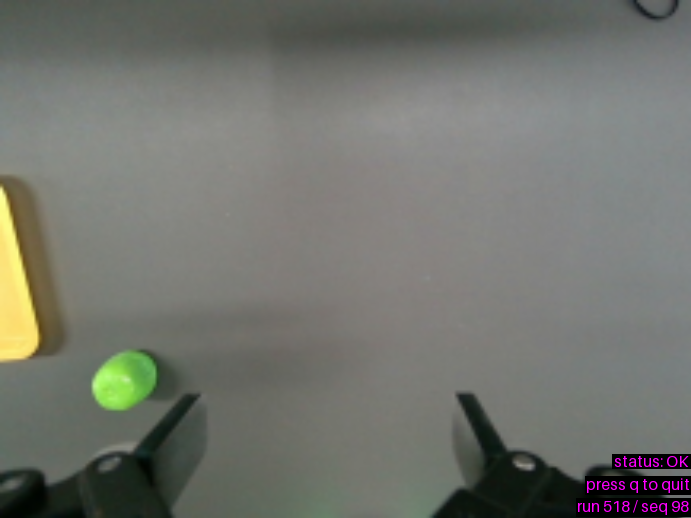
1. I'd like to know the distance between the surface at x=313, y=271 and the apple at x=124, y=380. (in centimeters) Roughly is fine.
about 30 centimeters
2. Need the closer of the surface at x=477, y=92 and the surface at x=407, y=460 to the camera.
the surface at x=477, y=92
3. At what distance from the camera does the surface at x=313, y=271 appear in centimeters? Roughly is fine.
about 60 centimeters
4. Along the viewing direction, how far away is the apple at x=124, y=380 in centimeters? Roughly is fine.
about 56 centimeters
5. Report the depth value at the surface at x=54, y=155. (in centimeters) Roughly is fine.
about 57 centimeters
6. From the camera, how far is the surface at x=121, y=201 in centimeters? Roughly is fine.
about 58 centimeters
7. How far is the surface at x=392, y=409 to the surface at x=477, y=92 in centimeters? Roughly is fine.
about 47 centimeters
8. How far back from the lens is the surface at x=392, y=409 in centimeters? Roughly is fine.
about 63 centimeters
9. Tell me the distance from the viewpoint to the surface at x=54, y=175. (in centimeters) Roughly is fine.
about 57 centimeters
